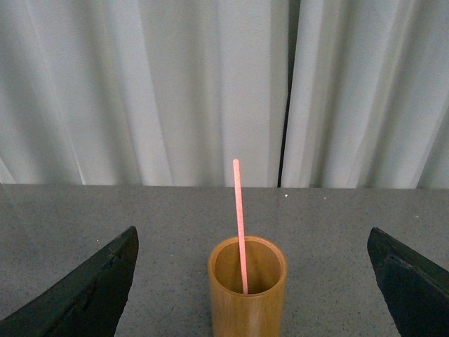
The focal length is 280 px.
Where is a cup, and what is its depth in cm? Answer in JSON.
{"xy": [253, 315], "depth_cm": 26.4}
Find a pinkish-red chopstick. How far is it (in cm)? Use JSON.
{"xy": [237, 180], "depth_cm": 30.7}
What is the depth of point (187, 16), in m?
0.480
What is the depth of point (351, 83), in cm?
53.2
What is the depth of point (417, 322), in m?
0.078
